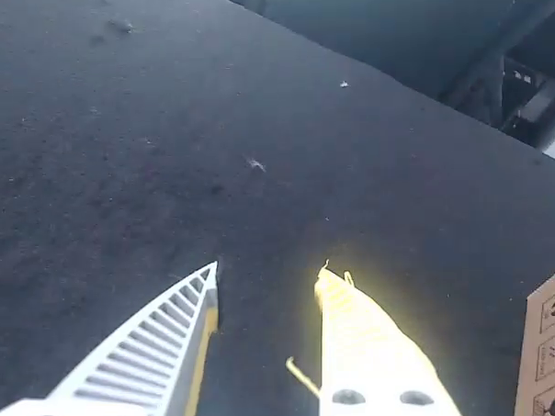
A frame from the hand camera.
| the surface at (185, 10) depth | 40.0 centimeters |
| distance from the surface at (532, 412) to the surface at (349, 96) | 26.7 centimeters |
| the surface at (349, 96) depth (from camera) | 37.3 centimeters |
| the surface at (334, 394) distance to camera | 8.1 centimeters |
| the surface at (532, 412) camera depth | 20.0 centimeters |
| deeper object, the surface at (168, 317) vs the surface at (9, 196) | the surface at (9, 196) |
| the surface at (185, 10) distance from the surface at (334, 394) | 40.4 centimeters |
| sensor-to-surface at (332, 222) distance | 26.7 centimeters |
